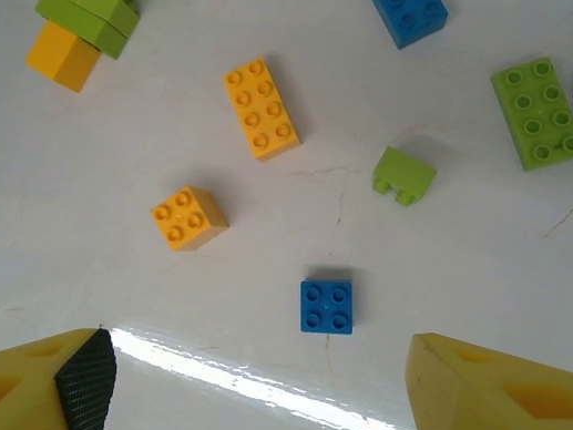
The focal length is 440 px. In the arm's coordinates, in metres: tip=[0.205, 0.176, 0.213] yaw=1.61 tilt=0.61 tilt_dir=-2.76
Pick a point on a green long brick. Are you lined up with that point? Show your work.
Green long brick: at (544, 131)
Spot straight below the gripper: (325, 279)
Gap right in the picture ~ 0.130 m
Gap up in the picture ~ 0.089 m
Picture right, in the arm's axes = (cos(yaw), sin(yaw)) = (cos(1.61), sin(1.61)) = (-0.039, 0.999)
Picture up, in the arm's axes = (-sin(yaw), cos(yaw)) = (-0.999, -0.039)
Move = gap right * picture right + gap up * picture up = 0.130 * (-0.039, 0.999) + 0.089 * (-0.999, -0.039) = (-0.094, 0.126) m
Goal = tip + move = (0.205, 0.176) + (-0.094, 0.126) = (0.111, 0.302) m
Distance to move = sqrt((-0.094)**2 + 0.126**2) = 0.157 m
Lined up (within 0.02 m)? 0.157 >= 0.02, so no
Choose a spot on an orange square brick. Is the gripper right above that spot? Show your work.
Orange square brick: at (190, 219)
Spot straight below the gripper: (325, 279)
Gap right in the picture ~ -0.083 m
Gap up in the picture ~ 0.036 m
Picture right, in the arm's axes = (cos(yaw), sin(yaw)) = (cos(1.61), sin(1.61)) = (-0.039, 0.999)
Picture up, in the arm's axes = (-sin(yaw), cos(yaw)) = (-0.999, -0.039)
Move = gap right * picture right + gap up * picture up = -0.083 * (-0.039, 0.999) + 0.036 * (-0.999, -0.039) = (-0.033, -0.084) m
Goal = tip + move = (0.205, 0.176) + (-0.033, -0.084) = (0.172, 0.092) m
Distance to move = sqrt((-0.033)**2 + (-0.084)**2) = 0.090 m
Lined up (within 0.02 m)? 0.090 >= 0.02, so no
